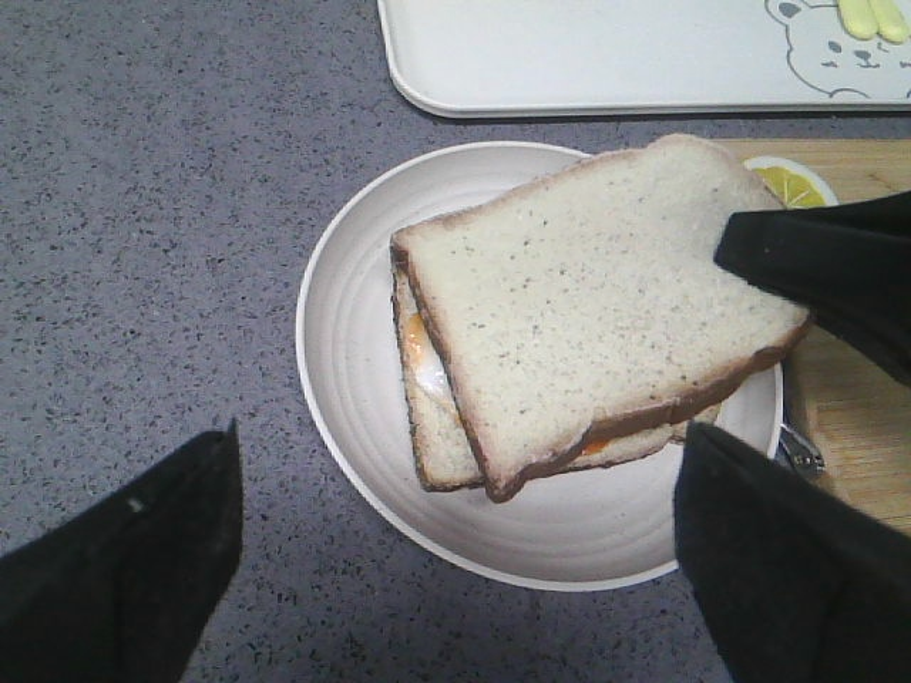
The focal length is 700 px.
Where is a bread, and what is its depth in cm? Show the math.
Pixel: (598, 300)
Edges: (561, 173), (664, 424)
Span in pixels = √((664 - 561)² + (424 - 173)²) = 271 px
True span ≈ 10.0 cm
Distance from the camera = focal length · true span / span in pixels = 700 · 10.0 / 271 = 25.8 cm
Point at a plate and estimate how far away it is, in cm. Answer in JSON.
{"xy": [357, 370], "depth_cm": 28.7}
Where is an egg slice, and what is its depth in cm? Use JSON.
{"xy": [424, 362], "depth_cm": 27.1}
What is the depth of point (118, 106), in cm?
34.0
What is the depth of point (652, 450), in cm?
28.0
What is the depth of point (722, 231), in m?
0.262
